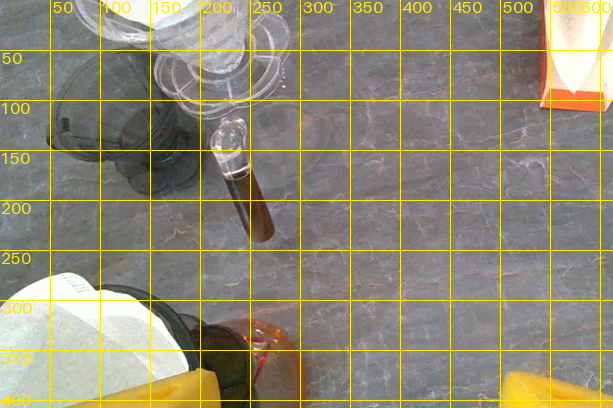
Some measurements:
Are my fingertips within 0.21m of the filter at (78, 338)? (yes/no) Yes
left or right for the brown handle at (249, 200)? left
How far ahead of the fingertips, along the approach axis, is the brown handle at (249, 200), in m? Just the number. 0.218
